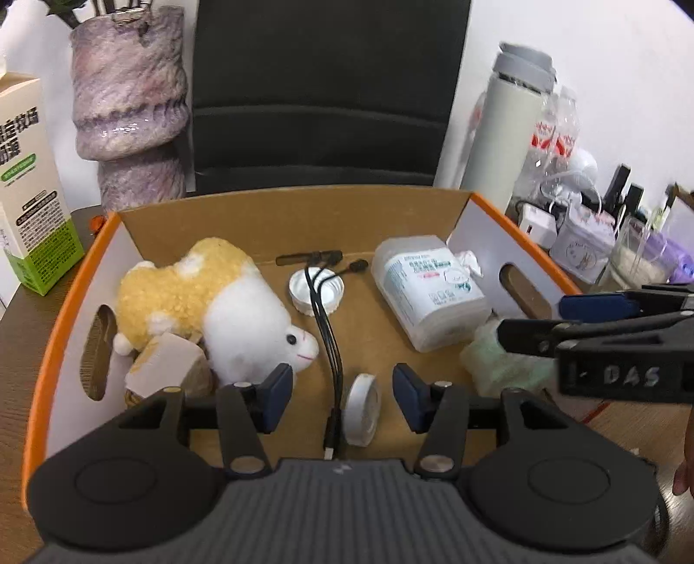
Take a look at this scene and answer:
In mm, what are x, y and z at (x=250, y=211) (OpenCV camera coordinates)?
(-73, -61, 244)

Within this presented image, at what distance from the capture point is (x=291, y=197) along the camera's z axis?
24.6 centimetres

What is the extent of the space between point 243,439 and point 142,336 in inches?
5.44

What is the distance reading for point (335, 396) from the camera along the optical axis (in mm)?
183

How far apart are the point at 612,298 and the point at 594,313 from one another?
0.016 meters

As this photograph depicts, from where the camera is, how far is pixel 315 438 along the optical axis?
0.173 m

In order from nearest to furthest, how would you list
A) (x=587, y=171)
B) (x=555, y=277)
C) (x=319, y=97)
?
(x=555, y=277), (x=319, y=97), (x=587, y=171)

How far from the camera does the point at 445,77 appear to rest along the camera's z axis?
0.252 metres

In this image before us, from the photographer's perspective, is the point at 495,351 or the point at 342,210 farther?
the point at 342,210

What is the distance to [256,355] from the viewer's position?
15.9cm

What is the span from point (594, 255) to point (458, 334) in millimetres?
250

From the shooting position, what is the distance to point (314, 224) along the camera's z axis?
269mm

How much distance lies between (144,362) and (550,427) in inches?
7.15

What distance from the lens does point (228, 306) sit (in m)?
0.175

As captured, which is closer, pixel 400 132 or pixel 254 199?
pixel 254 199

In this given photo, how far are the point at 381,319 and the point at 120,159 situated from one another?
11.37 inches

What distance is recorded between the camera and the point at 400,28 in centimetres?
21.8

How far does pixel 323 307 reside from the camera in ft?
0.760

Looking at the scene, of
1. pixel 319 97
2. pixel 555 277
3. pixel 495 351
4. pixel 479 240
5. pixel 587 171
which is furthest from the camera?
pixel 587 171

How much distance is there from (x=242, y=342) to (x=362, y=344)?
0.092 metres

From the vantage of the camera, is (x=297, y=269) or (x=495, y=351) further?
(x=297, y=269)

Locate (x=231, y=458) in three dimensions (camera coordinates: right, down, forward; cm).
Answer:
(-2.4, 3.6, 6.0)

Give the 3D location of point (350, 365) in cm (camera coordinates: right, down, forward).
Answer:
(0.5, 5.0, 21.2)
